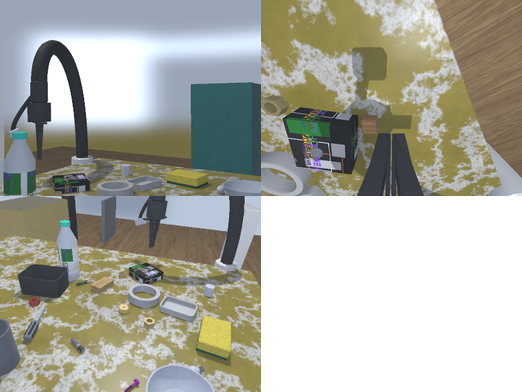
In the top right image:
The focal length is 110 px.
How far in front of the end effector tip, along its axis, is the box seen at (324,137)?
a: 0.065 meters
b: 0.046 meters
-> b
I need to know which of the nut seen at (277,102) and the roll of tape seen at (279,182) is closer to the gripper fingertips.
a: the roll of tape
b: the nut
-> b
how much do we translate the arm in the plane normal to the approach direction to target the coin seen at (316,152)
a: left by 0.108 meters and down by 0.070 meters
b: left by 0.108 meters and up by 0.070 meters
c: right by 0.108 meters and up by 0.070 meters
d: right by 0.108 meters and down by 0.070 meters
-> a
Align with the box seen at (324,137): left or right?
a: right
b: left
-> b
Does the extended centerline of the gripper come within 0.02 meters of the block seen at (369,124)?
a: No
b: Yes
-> a
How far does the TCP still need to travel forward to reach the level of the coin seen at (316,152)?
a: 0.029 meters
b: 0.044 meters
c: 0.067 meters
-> b
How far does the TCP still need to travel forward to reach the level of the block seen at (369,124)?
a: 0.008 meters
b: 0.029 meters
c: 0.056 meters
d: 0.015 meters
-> c
